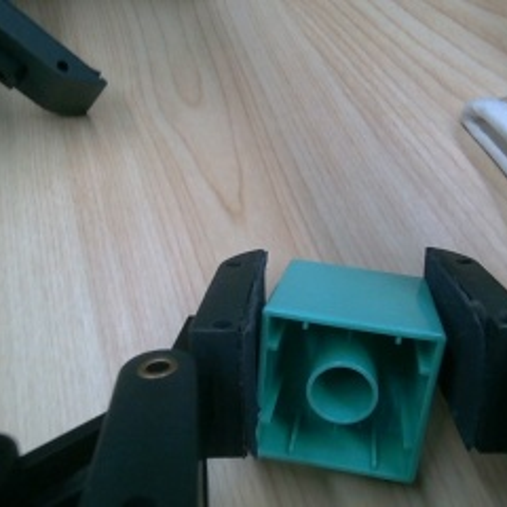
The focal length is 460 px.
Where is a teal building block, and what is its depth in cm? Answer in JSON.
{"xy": [326, 322], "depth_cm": 7.3}
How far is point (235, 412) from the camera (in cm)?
6.8
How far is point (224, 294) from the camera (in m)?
0.08
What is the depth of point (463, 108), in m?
0.15
